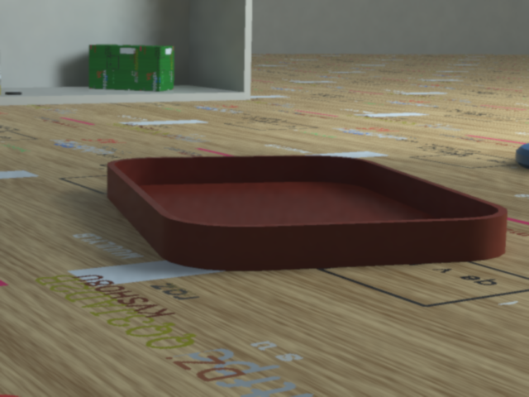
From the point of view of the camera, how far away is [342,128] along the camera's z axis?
139.5 cm

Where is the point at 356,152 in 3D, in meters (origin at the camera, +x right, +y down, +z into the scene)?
(0.096, -0.048, 1.142)

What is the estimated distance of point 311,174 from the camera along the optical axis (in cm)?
90.6

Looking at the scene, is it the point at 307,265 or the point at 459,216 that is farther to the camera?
the point at 459,216

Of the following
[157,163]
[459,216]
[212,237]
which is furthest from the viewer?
[157,163]

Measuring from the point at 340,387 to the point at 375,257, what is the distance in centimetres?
21.0

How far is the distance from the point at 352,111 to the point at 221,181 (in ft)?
2.66

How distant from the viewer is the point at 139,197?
0.69 m

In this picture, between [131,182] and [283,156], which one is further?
[283,156]

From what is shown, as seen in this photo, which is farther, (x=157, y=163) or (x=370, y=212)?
(x=157, y=163)

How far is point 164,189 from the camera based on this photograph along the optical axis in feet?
2.78

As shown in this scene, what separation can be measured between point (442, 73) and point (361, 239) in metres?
2.48

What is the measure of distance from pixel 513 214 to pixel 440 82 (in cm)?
180.0

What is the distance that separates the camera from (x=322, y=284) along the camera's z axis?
568 mm

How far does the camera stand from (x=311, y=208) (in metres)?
0.78

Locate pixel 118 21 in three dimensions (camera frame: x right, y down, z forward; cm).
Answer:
(-25.5, -31.0, 192.1)

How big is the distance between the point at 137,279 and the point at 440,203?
25.9cm

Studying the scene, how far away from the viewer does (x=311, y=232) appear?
598mm

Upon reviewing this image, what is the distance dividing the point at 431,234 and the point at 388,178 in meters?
0.22

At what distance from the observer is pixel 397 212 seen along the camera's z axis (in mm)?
771

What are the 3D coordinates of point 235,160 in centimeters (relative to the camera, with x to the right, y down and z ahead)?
(-2.4, -3.0, 88.7)

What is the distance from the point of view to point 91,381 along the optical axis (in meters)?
0.41

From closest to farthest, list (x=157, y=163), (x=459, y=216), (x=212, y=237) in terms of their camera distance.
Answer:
(x=212, y=237)
(x=459, y=216)
(x=157, y=163)
